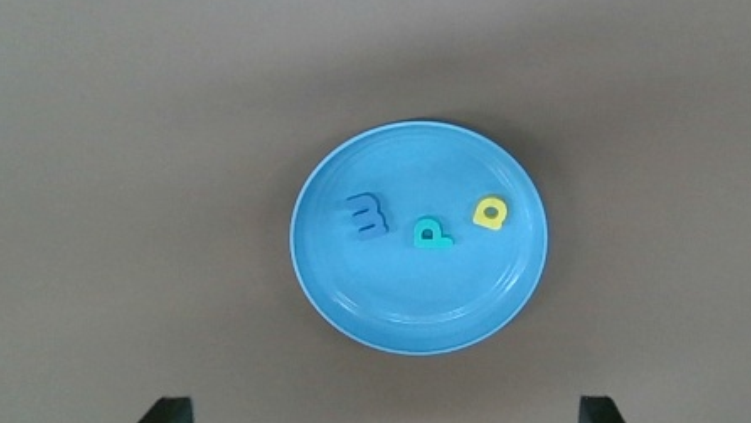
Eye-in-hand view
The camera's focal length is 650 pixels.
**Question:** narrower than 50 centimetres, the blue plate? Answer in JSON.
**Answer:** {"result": true}

